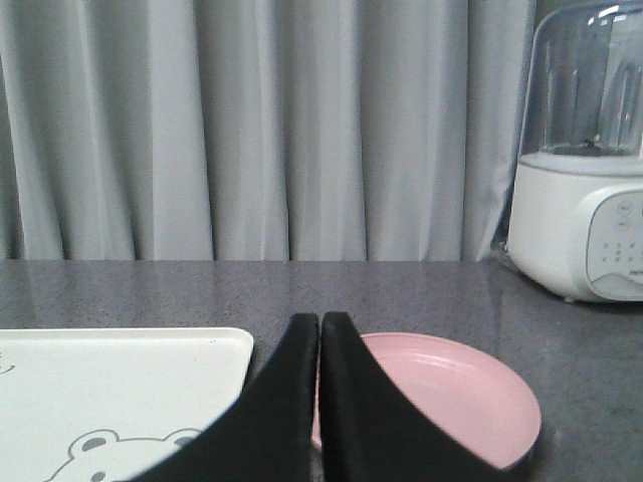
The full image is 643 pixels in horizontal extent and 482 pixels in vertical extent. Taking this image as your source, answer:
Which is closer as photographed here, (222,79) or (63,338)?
(63,338)

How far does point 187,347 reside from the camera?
0.521 metres

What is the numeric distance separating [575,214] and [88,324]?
0.589 metres

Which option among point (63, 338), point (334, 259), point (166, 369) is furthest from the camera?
point (334, 259)

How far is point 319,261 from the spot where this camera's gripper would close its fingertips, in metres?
0.697

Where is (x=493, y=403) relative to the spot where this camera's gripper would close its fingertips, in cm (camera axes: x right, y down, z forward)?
(14.3, 11.5, 29.2)

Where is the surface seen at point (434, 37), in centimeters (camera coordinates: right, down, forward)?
(16.6, -27.5, 72.5)

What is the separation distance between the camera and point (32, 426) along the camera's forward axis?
1.319ft

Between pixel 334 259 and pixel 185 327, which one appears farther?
pixel 334 259

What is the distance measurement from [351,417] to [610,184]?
60.7cm

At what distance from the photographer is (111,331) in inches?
21.49

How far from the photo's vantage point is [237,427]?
7.1 centimetres

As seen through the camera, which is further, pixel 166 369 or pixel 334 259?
pixel 334 259

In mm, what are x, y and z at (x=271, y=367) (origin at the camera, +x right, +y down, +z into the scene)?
(-9, 25, 90)

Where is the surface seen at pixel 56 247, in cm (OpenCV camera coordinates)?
(-43.5, 3.4, 83.4)

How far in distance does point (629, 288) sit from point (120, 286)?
26.08 inches

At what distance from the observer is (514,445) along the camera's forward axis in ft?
1.174

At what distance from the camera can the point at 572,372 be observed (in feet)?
1.595

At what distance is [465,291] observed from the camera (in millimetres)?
684

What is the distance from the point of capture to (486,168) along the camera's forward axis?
30.90 inches

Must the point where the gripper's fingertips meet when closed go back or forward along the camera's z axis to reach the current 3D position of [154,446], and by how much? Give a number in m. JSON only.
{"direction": "forward", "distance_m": 0.256}

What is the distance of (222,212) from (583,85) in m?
0.554

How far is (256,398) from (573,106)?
2.432ft

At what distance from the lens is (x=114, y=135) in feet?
2.557

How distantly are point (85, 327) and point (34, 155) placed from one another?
352mm

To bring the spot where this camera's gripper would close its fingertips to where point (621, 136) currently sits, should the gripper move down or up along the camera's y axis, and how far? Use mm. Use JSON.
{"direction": "up", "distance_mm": 146}

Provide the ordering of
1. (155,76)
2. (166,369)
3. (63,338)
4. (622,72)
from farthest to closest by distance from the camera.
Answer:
(155,76)
(622,72)
(63,338)
(166,369)
